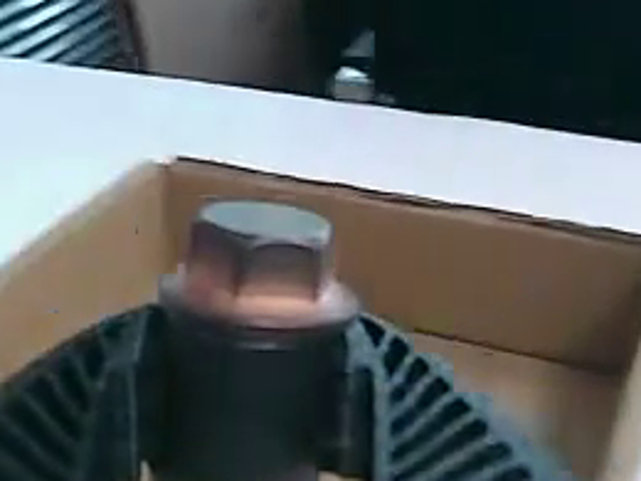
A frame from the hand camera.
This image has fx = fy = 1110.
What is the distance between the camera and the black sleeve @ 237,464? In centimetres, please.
12.3 cm
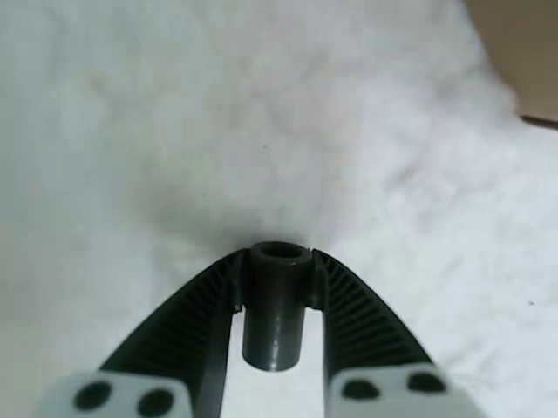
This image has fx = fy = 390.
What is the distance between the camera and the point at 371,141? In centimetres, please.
12.2 cm
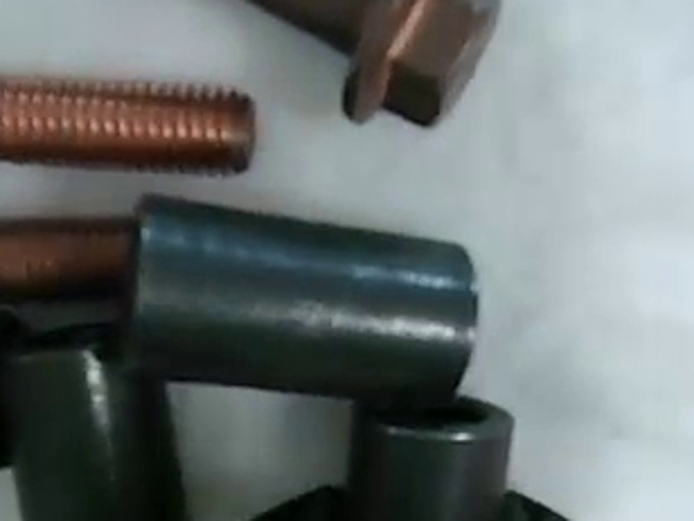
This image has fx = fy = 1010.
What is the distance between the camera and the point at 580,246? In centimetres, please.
13.7 cm
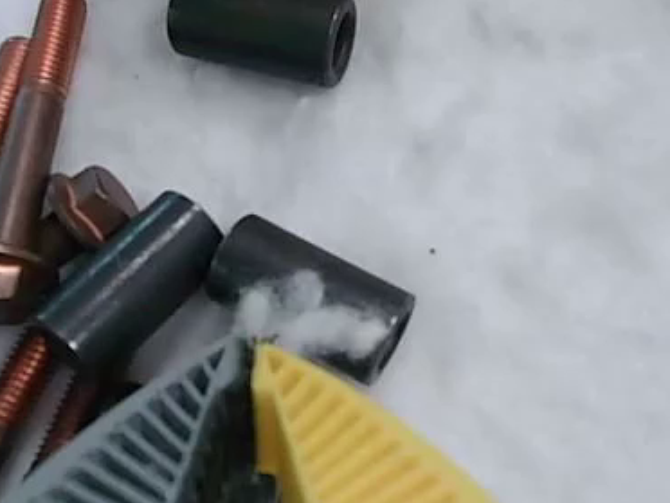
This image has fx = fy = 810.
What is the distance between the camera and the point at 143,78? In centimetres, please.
18.3 cm
